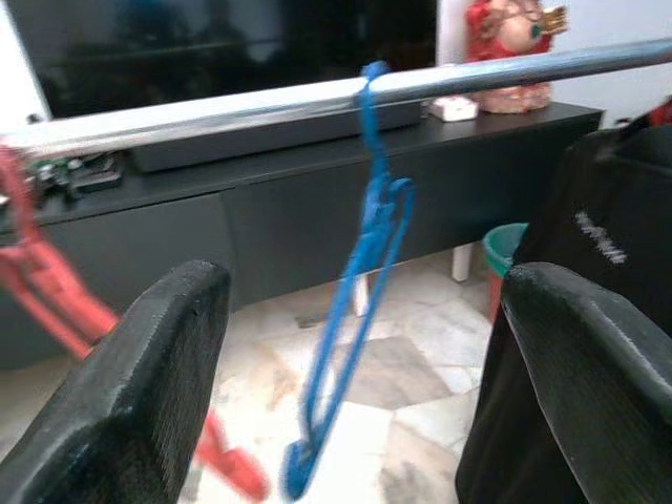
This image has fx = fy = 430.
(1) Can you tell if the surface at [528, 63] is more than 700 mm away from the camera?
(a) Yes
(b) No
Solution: (b) No
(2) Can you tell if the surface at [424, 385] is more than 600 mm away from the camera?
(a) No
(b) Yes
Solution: (b) Yes
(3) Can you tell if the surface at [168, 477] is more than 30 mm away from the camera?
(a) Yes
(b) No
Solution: (a) Yes
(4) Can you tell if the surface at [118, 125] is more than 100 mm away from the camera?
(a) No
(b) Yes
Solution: (b) Yes
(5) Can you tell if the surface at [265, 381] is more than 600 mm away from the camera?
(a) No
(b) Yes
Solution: (b) Yes
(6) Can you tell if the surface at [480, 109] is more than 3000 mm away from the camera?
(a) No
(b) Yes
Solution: (a) No
